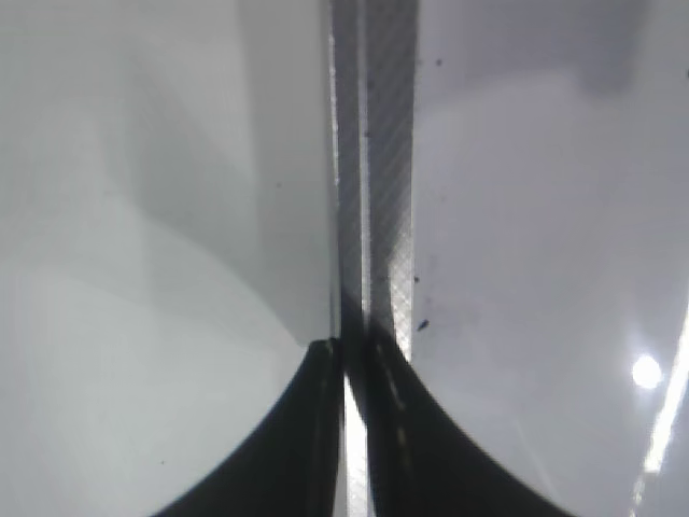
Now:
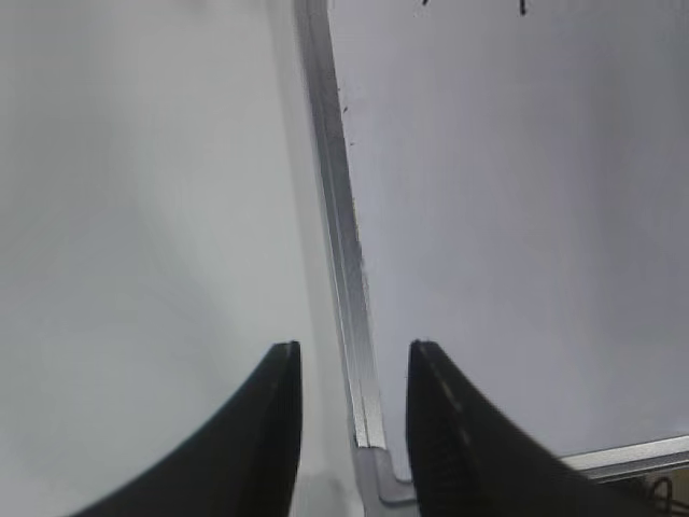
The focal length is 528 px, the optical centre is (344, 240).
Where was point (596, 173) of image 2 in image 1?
out of view
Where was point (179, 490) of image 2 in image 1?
on the gripper
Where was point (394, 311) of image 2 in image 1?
out of view
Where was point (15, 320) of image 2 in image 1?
out of view
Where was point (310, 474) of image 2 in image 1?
out of view
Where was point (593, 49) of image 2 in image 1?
out of view
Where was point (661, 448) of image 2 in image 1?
out of view
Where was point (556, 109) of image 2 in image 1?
out of view
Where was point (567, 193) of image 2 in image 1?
out of view
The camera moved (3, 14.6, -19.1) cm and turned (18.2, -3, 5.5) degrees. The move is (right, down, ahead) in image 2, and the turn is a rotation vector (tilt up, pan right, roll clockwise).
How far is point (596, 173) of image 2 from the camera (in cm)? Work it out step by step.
In image 1: out of view, so can't triangulate
Depth ≈ 38.2 cm
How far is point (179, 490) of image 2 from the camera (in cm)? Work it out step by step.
In image 1: it moves with the camera, so can't triangulate
Depth ≈ 6.5 cm
